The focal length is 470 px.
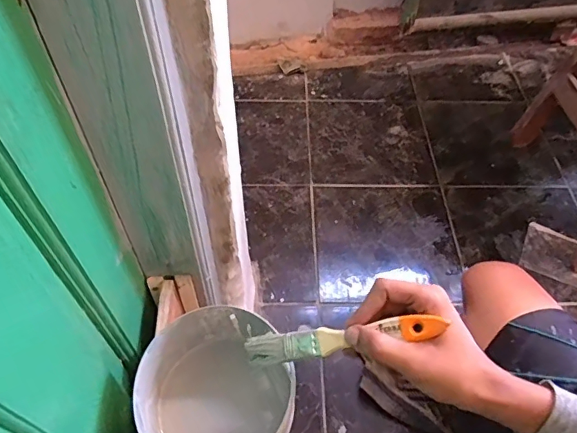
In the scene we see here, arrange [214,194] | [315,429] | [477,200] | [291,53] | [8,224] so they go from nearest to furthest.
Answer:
[8,224] < [214,194] < [315,429] < [477,200] < [291,53]

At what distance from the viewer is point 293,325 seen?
0.890 metres

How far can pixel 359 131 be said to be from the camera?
3.933 ft

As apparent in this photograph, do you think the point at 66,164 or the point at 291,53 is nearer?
the point at 66,164

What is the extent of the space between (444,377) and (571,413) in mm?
93

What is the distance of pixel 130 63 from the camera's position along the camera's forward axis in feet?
1.077

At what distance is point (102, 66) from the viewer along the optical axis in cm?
32.9

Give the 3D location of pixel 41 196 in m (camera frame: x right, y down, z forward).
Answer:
(-0.163, -0.013, 0.309)

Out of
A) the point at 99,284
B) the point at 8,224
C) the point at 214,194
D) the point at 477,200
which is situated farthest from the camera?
the point at 477,200

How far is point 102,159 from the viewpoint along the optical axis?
1.315ft

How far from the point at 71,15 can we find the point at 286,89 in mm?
1042

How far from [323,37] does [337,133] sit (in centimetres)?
42.4

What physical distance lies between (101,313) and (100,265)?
0.049 metres

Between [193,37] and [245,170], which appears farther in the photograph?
[245,170]

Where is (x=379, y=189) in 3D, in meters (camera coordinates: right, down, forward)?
(0.208, -0.062, 1.075)

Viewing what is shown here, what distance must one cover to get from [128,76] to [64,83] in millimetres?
46

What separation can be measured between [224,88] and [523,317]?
0.475 meters

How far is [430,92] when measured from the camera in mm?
1318

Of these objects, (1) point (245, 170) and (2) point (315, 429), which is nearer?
(2) point (315, 429)

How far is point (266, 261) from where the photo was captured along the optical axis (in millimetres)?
956

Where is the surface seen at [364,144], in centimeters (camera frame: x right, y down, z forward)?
(19.0, -18.0, 117.2)

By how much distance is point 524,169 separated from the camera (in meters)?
1.120

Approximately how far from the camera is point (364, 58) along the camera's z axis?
1.433m
